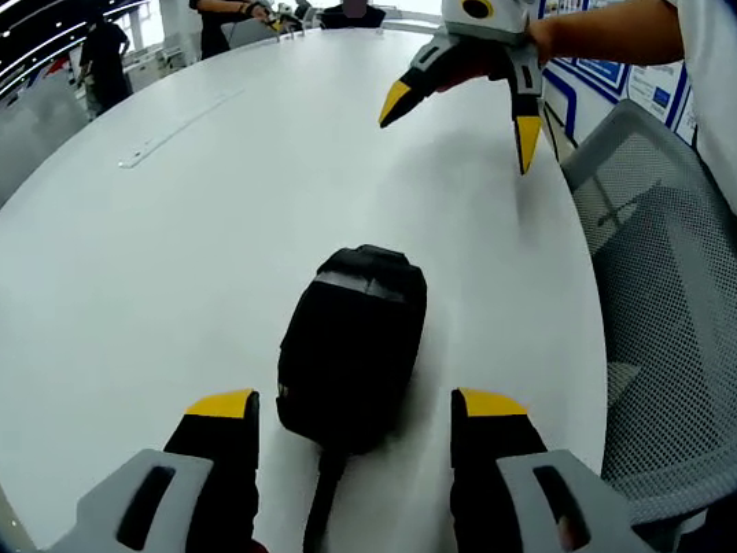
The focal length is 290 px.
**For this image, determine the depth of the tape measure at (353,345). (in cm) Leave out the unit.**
8.6

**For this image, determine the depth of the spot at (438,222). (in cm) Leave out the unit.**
24.1

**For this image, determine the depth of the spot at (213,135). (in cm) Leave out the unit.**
33.9

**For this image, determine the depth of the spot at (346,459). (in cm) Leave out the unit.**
12.9

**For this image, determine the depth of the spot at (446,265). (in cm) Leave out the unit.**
21.4

